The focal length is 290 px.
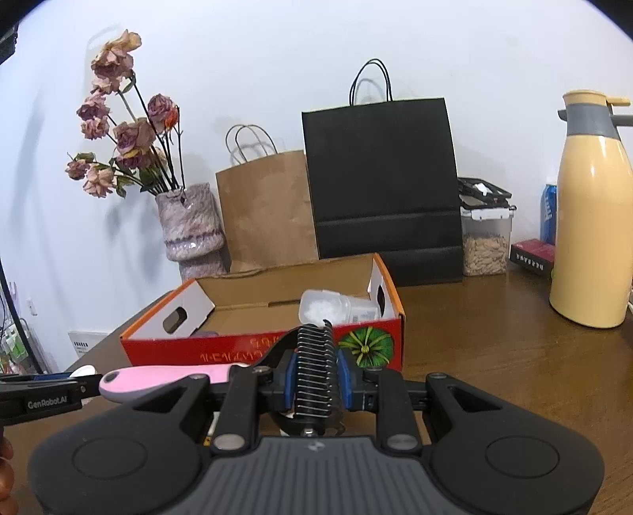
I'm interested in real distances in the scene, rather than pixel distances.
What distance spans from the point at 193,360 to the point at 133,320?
37.0 centimetres

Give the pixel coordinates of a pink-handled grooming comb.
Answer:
[166,380]

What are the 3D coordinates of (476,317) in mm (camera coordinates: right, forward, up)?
(220, 365, -44)

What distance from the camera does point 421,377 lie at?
0.281 meters

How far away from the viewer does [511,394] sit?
22.2 centimetres

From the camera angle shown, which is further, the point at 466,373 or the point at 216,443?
the point at 466,373

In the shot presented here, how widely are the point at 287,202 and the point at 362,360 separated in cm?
36.7

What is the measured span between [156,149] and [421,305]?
606 millimetres

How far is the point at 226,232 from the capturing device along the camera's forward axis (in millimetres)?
616

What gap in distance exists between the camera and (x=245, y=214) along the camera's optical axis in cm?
57.8

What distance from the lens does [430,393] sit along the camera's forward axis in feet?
0.273

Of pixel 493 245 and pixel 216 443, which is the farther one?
pixel 493 245

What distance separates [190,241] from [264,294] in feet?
0.655

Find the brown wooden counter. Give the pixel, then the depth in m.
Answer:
(495,357), 0.281 m

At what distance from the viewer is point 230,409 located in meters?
0.069

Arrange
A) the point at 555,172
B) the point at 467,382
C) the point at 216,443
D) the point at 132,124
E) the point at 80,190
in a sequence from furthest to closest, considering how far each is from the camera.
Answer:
the point at 80,190 > the point at 555,172 > the point at 132,124 > the point at 467,382 > the point at 216,443

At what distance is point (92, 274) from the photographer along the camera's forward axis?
0.806 meters

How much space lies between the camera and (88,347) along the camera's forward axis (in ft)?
3.077

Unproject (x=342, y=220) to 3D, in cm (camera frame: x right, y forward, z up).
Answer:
(4.1, 49.7, 11.3)
